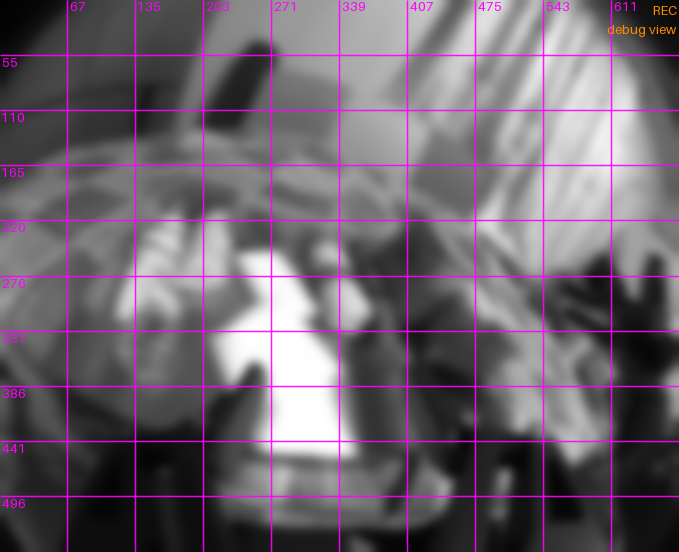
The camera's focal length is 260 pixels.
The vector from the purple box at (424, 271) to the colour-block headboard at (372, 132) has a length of 0.918 m.
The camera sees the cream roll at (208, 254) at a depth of 0.250 m.
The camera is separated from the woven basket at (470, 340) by 0.257 m.
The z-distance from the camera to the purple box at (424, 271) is 0.259 m.
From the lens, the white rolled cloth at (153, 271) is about 0.202 m away.
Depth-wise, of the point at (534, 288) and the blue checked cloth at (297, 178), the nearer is the blue checked cloth at (297, 178).
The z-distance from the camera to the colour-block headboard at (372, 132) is 0.910 m.
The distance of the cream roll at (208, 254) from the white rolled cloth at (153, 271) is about 0.064 m.
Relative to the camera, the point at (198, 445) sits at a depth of 0.060 m.
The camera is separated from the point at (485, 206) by 1.155 m.
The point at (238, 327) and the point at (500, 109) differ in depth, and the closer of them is the point at (238, 327).
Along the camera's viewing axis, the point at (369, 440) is 0.205 m out.
